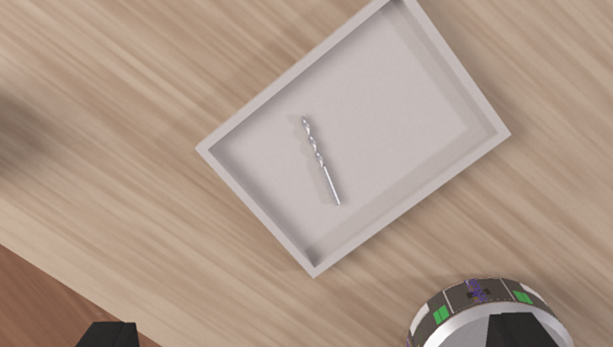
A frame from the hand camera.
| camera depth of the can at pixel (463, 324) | 27.7 cm |
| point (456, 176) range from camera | 28.9 cm |
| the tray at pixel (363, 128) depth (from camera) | 27.8 cm |
